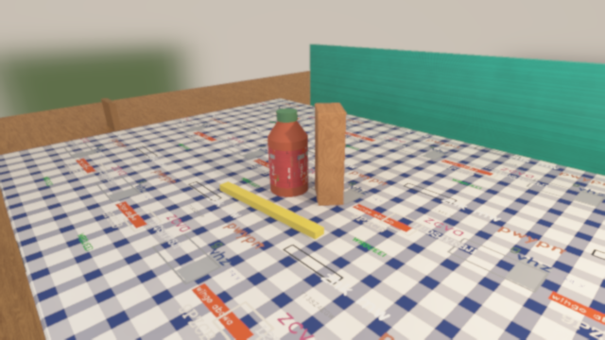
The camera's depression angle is 23 deg.
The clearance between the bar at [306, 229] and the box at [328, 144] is 0.047 m.
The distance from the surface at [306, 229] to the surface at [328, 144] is 0.113 m.
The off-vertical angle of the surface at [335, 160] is 0 deg.
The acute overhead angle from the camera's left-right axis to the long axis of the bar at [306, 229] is 44 deg.
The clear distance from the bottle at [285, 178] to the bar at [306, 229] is 0.030 m.
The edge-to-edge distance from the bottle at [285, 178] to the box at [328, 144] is 0.010 m.
